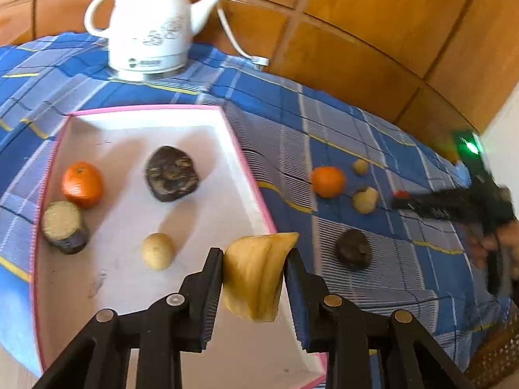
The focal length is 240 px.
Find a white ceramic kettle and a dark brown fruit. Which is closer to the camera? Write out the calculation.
White ceramic kettle: at (154, 24), depth ≈ 26.8 cm
Dark brown fruit: at (171, 176), depth ≈ 19.5 cm
Compare the depths: 19.5 < 26.8
Closer: dark brown fruit
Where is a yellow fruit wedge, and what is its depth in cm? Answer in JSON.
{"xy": [253, 263], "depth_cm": 10.3}
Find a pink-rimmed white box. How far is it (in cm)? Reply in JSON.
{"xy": [253, 366], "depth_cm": 14.0}
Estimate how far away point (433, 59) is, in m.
0.41
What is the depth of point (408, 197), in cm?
26.6
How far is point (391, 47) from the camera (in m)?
0.42
